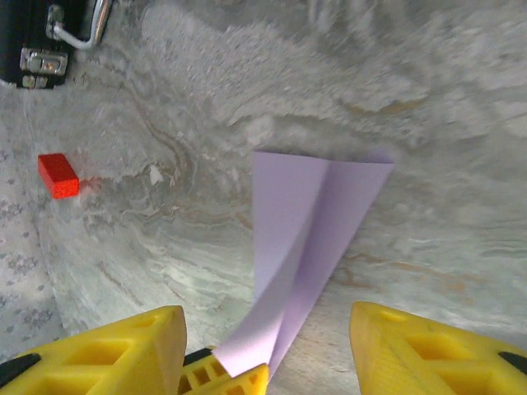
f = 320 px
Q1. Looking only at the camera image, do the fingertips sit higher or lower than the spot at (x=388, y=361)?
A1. higher

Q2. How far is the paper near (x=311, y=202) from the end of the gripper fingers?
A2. 9 cm

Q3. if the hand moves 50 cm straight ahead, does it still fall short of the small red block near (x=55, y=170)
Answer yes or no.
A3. no

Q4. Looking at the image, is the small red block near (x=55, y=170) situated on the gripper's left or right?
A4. left

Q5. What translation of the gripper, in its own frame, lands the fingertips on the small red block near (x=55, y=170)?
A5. left by 27 cm; down by 7 cm; forward by 32 cm

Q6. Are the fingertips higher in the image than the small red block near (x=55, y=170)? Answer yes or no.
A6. no

